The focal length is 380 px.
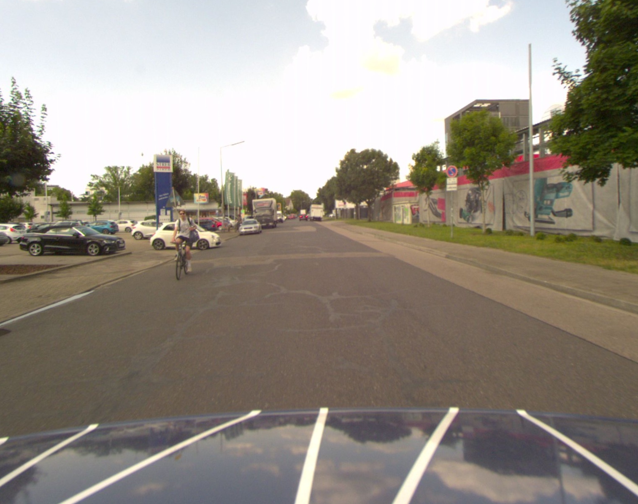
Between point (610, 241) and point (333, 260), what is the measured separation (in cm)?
1157

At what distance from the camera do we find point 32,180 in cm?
1406

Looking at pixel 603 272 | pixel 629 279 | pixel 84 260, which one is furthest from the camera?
pixel 84 260

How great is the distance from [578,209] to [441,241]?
21.7 feet

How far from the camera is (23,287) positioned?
10.8 metres

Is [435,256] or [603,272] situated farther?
[435,256]

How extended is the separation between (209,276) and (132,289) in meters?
2.08

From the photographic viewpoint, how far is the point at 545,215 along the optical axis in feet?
63.0

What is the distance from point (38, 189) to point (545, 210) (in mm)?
22765

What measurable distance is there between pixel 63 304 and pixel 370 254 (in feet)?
36.8

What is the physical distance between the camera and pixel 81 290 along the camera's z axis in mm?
10322

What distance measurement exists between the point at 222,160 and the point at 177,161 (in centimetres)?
682

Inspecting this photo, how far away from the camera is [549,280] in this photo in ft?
30.9

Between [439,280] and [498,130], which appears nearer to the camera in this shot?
[439,280]

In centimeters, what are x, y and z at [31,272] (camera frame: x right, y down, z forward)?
(-1004, 67, 1374)

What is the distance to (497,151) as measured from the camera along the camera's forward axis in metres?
19.3

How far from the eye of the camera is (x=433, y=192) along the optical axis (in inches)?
1206

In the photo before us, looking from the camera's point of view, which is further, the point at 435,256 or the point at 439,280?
the point at 435,256

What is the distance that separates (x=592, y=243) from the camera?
51.1 ft

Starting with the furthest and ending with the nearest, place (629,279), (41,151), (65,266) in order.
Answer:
1. (65,266)
2. (41,151)
3. (629,279)

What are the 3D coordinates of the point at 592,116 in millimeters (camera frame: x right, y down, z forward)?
(6810, -3379, 9156)

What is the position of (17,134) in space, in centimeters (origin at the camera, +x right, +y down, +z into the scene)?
(-1008, -397, 1275)

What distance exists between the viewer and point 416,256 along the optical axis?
54.6 ft
